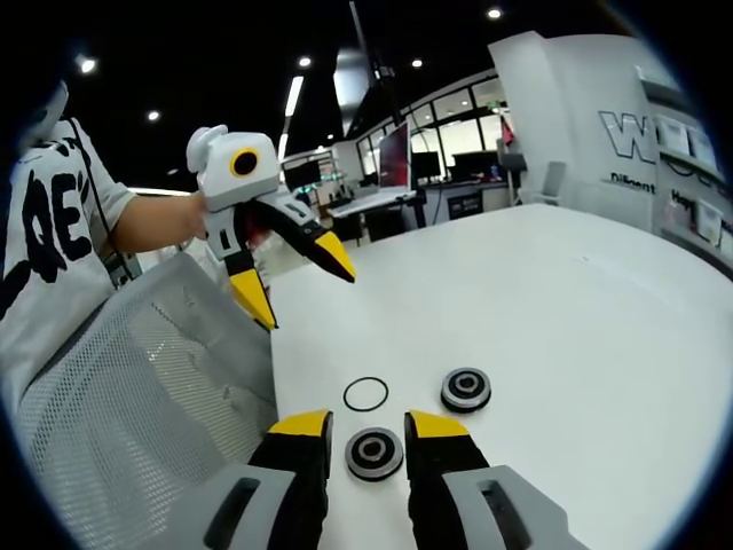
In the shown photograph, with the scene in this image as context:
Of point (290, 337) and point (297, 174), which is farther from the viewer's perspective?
point (297, 174)

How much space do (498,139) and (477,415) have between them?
8.645 ft

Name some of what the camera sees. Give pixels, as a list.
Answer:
- rubber ring (364, 406)

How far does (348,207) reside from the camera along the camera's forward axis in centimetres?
74.1

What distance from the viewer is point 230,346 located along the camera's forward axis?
0.906 ft

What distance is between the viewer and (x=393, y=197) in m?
0.680

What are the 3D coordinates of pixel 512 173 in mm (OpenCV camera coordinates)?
(1403, -1154, 1867)

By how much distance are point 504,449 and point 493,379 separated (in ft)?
0.245

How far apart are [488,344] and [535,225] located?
0.579 m

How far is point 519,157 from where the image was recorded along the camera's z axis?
1732mm

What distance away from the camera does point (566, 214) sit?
663 mm

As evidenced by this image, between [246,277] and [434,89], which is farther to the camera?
[434,89]

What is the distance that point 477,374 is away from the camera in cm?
18.6

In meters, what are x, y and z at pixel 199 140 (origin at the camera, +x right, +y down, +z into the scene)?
(-0.161, -0.143, 0.154)

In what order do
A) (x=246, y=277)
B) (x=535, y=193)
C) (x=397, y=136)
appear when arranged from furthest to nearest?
(x=535, y=193)
(x=397, y=136)
(x=246, y=277)

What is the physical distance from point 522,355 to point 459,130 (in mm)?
3815

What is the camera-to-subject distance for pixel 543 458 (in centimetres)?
11.1

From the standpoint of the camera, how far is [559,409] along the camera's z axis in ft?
0.463
